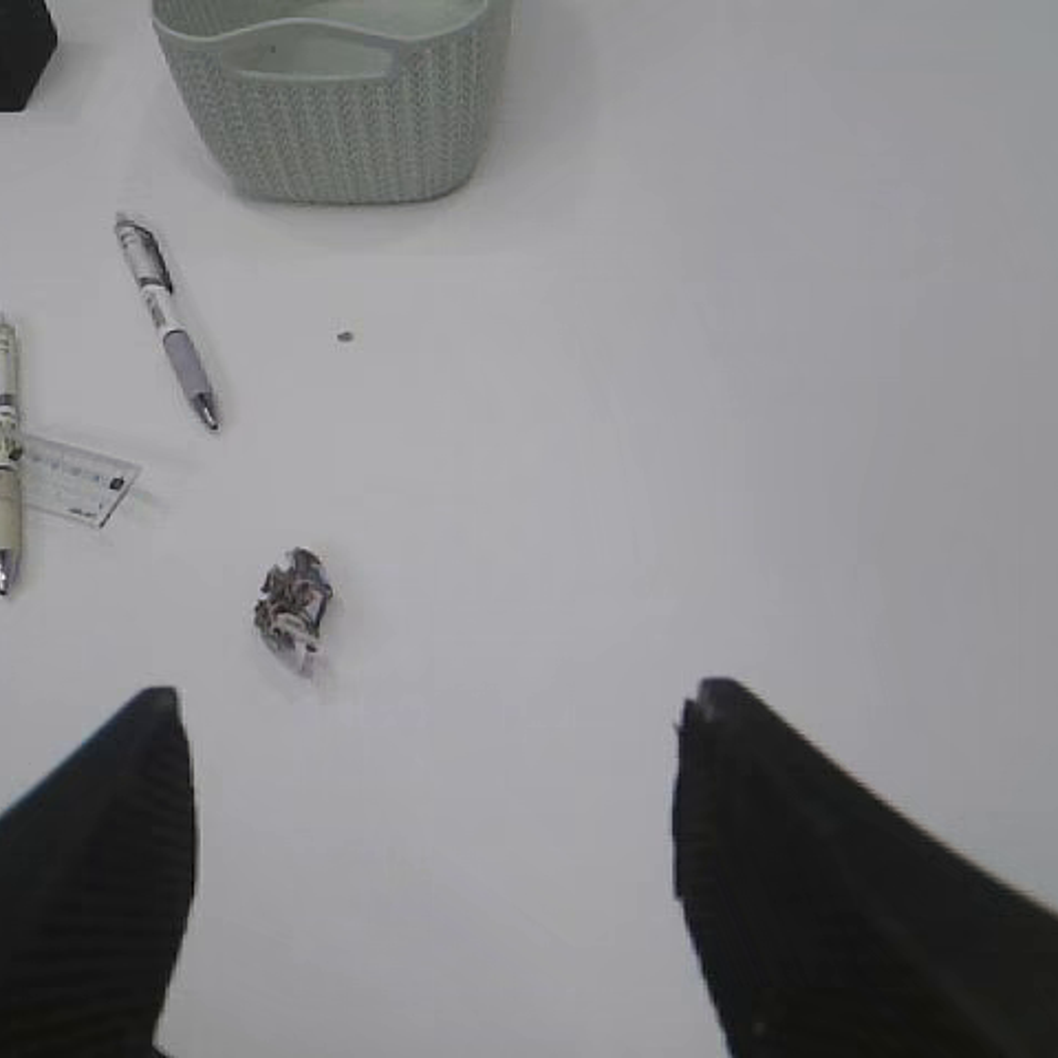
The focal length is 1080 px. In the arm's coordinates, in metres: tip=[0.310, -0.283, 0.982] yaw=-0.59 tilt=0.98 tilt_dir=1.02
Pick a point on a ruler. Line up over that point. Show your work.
Ruler: pixel (73, 483)
Spot straight below the gripper: (460, 986)
Gap right in the picture ≈ -0.147 m
Gap up in the picture ≈ 0.184 m
Picture right, in the arm's axes = (cos(yaw), sin(yaw)) = (cos(-0.59), sin(-0.59)) = (0.831, -0.556)
Picture up, in the arm's axes = (-sin(yaw), cos(yaw)) = (0.556, 0.831)
Move = gap right · picture right + gap up · picture up = -0.147 · (0.831, -0.556) + 0.184 · (0.556, 0.831) = (-0.020, 0.235) m
Goal = tip + move = (0.310, -0.283) + (-0.020, 0.235) = (0.290, -0.048) m
Length of the move = √((-0.020)² + 0.235²) = 0.236 m
Lined up already (within 0.02 m)? 0.236 ≥ 0.02, so no
